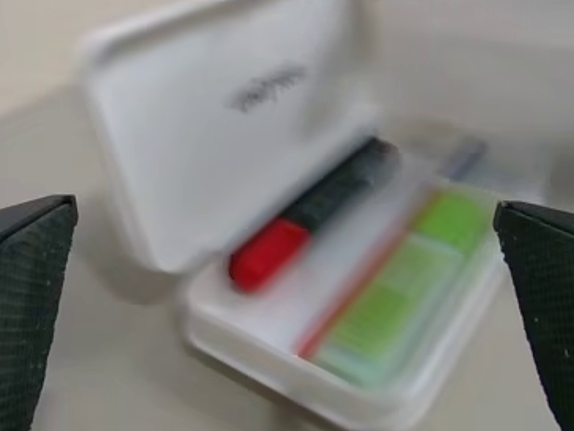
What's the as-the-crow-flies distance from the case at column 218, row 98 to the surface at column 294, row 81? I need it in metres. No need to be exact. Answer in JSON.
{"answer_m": 0.05}

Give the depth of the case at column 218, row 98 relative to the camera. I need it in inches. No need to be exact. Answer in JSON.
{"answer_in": 9}

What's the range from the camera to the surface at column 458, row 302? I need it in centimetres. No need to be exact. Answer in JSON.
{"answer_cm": 23}

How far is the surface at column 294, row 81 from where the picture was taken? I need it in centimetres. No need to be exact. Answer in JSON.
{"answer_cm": 26}

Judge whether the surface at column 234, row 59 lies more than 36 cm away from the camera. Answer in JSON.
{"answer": false}

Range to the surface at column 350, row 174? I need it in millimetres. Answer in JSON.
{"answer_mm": 279}

